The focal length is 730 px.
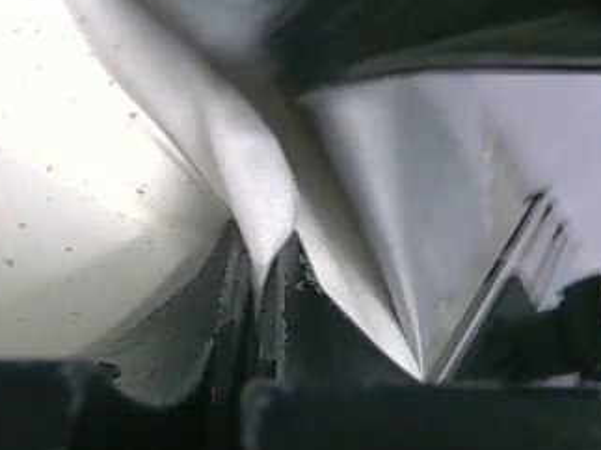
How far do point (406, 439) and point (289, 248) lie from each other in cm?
9.8

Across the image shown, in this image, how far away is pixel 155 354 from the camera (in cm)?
8.3

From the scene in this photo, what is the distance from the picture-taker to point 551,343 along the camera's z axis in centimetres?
63.6

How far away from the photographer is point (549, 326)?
646mm

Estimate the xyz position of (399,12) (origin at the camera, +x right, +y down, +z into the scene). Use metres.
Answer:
(0.016, -0.035, 0.117)

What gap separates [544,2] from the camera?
0.432ft

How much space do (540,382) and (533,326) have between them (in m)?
0.05

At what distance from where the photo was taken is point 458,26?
4.99 inches

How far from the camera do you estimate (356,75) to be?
123 mm

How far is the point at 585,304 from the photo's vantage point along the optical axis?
1.992 ft

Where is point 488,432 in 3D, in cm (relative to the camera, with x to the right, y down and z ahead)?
(0.8, 0.9, 3.3)

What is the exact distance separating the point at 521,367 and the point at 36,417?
66.6 centimetres

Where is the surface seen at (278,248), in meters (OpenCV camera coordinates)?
(-0.004, 0.004, 0.130)

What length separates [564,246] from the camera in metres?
0.89

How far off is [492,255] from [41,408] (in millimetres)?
747

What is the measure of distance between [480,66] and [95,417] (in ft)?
0.36

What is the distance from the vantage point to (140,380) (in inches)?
2.94
